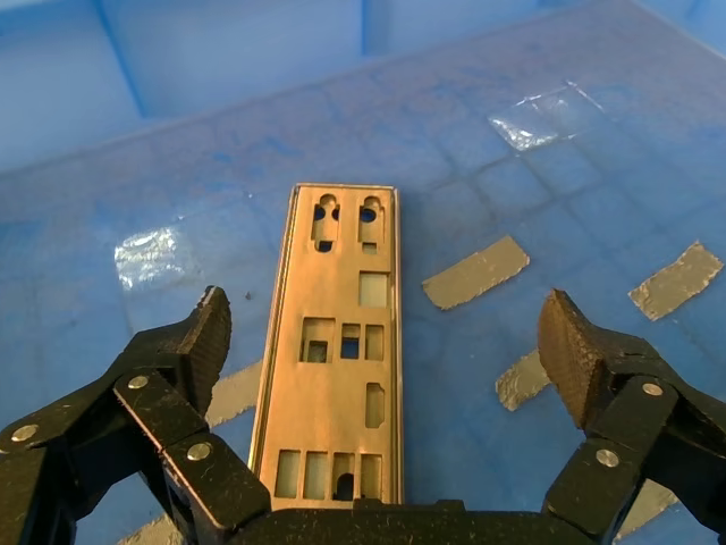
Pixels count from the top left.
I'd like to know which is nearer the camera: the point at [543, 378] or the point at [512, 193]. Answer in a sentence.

It looks like the point at [543, 378] is nearer.

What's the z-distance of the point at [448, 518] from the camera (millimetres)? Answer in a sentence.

The depth is 72 mm.

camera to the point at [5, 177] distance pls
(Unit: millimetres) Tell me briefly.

Depth: 243 mm.

